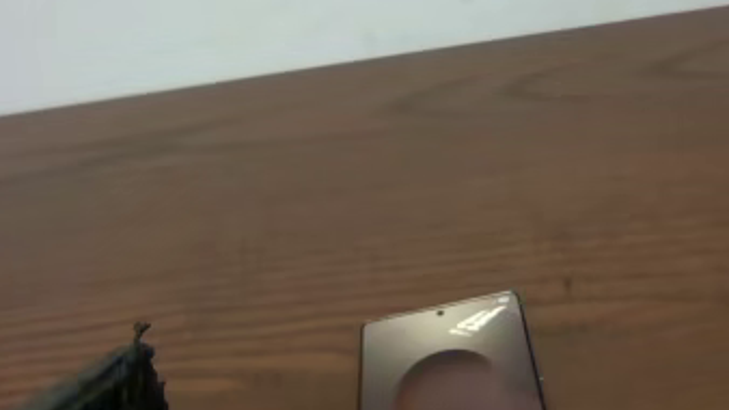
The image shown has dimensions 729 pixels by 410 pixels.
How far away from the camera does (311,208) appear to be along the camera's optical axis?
44.8 centimetres

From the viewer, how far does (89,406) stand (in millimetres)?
87

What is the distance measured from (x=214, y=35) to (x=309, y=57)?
81 mm

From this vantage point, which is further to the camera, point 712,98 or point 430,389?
point 712,98

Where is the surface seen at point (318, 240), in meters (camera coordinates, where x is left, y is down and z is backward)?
(0.025, 0.020, -0.419)

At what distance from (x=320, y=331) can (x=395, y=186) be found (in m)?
0.12

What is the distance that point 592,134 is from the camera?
0.45m

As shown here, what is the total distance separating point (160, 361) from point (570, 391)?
0.646 feet

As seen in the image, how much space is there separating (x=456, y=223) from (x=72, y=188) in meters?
0.28

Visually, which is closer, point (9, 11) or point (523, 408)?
point (523, 408)

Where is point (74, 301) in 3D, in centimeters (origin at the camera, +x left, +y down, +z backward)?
(15.4, 5.1, -42.3)

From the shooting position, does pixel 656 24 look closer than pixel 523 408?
No

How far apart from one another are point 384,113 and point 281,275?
0.18m

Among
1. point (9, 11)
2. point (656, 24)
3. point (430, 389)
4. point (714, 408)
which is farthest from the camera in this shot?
point (9, 11)

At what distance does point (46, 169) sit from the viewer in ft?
1.85

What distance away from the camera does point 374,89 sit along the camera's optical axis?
0.57m

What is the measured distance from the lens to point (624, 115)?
45.7cm

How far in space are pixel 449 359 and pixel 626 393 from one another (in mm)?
80

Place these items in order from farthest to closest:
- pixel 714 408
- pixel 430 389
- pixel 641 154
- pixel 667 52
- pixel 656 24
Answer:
pixel 656 24
pixel 667 52
pixel 641 154
pixel 430 389
pixel 714 408

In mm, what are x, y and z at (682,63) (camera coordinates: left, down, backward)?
(-244, -108, -500)

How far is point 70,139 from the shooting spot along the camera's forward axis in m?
0.60

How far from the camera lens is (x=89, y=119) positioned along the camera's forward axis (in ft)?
2.06

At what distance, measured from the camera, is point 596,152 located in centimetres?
42.8
